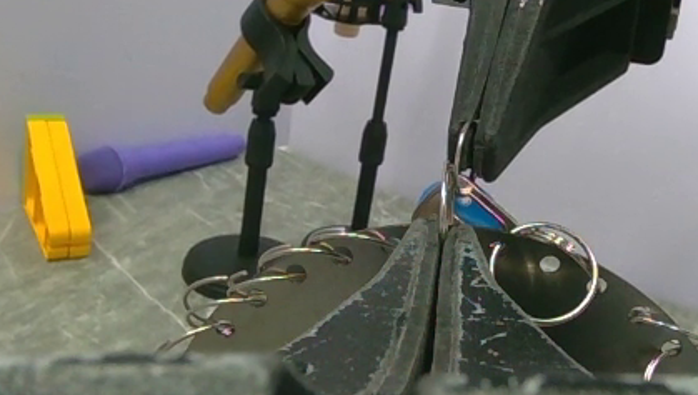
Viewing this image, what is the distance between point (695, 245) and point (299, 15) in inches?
19.99

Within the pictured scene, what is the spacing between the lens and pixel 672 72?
734mm

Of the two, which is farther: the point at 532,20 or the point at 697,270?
the point at 697,270

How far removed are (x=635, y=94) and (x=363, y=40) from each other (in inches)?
14.76

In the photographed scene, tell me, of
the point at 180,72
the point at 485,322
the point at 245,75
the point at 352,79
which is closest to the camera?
the point at 485,322

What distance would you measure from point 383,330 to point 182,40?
822mm

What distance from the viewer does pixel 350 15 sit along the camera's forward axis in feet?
2.214

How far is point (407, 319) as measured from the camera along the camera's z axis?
9.4cm

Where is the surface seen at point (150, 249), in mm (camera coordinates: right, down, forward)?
(-183, 48, 726)

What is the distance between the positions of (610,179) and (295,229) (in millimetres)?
363

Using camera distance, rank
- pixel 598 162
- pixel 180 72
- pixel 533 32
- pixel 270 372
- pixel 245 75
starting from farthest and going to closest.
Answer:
pixel 180 72
pixel 598 162
pixel 245 75
pixel 533 32
pixel 270 372

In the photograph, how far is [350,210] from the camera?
2.876ft

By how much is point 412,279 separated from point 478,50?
0.072 meters

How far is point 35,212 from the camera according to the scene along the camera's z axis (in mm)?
712

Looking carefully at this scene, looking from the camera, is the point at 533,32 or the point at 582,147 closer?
the point at 533,32

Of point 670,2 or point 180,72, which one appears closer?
point 670,2

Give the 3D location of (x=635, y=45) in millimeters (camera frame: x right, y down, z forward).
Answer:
(86, -45, 203)

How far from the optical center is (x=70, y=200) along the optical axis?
68.5cm

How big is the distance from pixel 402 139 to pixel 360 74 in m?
0.108

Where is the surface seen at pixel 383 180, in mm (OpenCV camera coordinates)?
(51, -23, 995)

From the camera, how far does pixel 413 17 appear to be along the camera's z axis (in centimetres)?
91.5

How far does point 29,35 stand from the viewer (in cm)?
72.0

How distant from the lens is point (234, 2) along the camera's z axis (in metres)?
0.907
